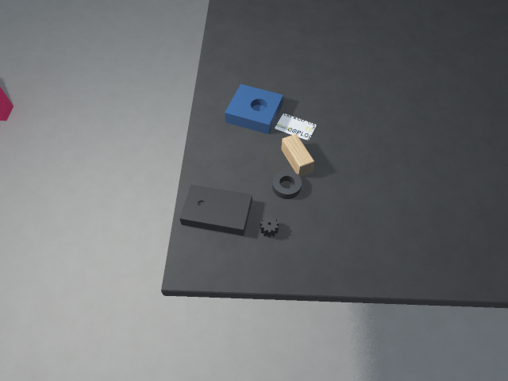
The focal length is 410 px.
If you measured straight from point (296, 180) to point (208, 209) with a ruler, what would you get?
8 inches
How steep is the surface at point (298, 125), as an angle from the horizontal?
0 degrees
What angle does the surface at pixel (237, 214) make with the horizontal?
0 degrees
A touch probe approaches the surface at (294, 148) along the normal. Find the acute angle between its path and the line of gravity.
1 degree
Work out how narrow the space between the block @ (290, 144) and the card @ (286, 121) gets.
1 inch
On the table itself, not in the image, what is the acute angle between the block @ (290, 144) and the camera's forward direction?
24 degrees
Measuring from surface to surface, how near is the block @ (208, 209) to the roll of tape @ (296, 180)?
2 inches
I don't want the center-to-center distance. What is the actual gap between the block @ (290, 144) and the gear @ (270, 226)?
5 inches
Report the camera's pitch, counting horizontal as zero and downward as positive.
57 degrees
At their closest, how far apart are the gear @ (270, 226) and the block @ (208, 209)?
1 inch
